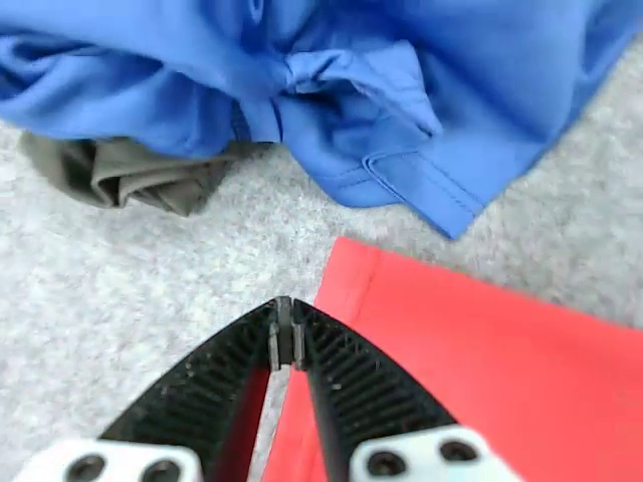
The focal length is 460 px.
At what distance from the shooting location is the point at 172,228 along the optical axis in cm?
18.5

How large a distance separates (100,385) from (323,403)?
0.139 metres

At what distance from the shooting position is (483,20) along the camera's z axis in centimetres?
13.6

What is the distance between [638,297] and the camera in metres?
0.190

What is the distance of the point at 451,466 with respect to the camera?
7.1 centimetres

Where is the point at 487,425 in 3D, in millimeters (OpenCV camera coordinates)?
(72, 77, 186)

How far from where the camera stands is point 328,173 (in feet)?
0.552

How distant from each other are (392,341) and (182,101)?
0.392 ft

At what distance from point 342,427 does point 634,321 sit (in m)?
0.169

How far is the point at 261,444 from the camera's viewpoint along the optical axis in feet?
0.641

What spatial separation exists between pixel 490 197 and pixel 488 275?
0.033m

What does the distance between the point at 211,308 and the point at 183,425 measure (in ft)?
0.356

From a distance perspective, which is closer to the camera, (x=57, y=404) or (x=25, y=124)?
(x=25, y=124)

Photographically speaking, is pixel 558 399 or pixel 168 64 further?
pixel 558 399

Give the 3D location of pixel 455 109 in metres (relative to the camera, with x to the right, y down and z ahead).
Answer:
(0.055, -0.048, 0.173)

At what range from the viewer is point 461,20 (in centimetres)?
13.8

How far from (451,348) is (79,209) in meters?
0.161

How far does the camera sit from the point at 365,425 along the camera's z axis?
8.3 centimetres

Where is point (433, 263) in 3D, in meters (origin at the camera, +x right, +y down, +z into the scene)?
(0.051, 0.011, 0.188)

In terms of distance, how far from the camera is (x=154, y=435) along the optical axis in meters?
0.079

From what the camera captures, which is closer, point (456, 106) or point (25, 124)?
point (25, 124)
